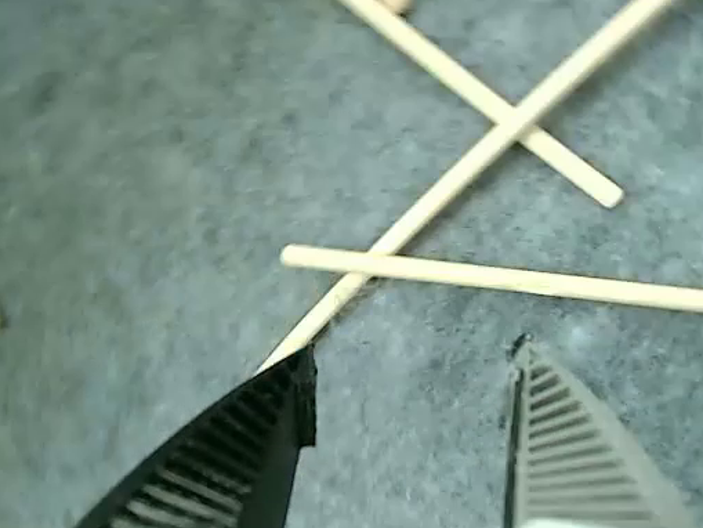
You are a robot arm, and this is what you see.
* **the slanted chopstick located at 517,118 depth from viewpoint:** 144 mm.
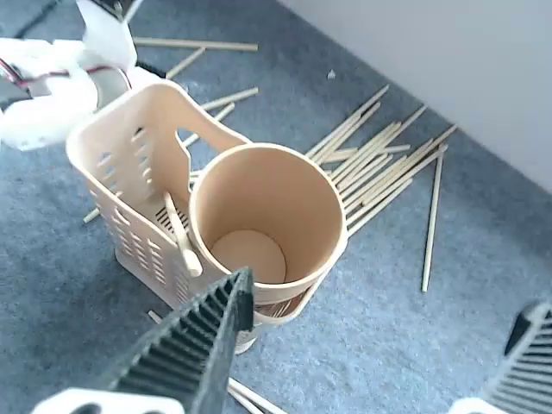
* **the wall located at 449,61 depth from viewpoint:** 477 mm.
